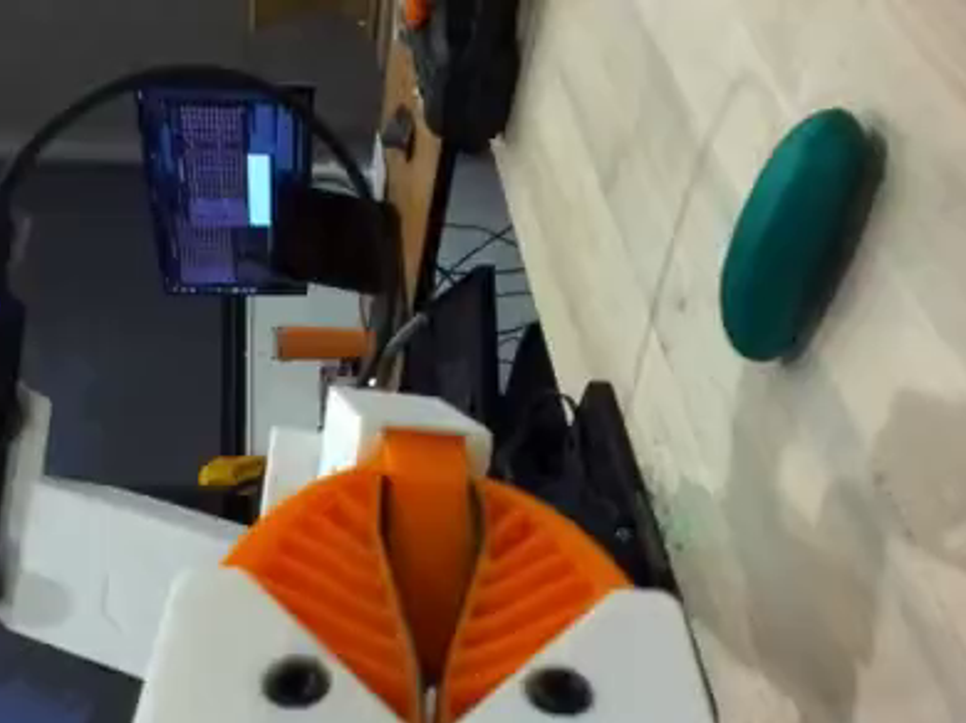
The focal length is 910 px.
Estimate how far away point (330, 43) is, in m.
1.959
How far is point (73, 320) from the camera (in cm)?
207.2
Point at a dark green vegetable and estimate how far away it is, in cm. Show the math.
Position in the image: (798, 229)
Opposite edges: (739, 355), (852, 115)
Apparent size = √((852 - 739)² + (355 - 115)²) = 265 px
Physical size ≈ 8.7 cm
Depth = focal length × physical size / apparent size = 910 × 8.7 / 265 = 29.9 cm
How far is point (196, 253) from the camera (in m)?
1.799
